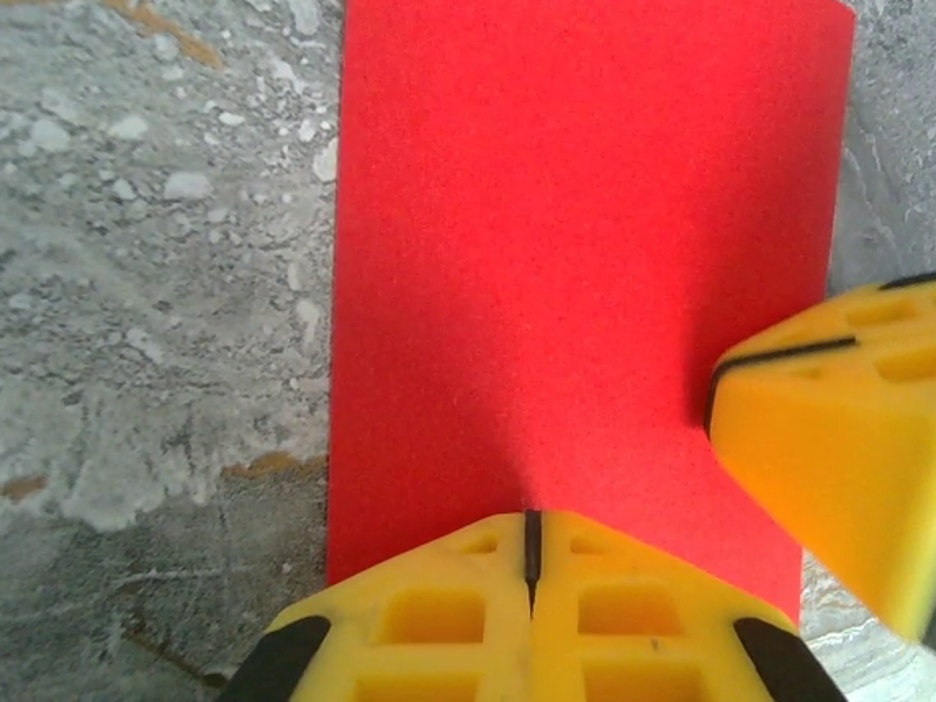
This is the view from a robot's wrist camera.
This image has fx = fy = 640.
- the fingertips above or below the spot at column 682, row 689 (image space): above
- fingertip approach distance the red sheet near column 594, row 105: 2.8 cm
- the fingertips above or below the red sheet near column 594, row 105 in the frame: below
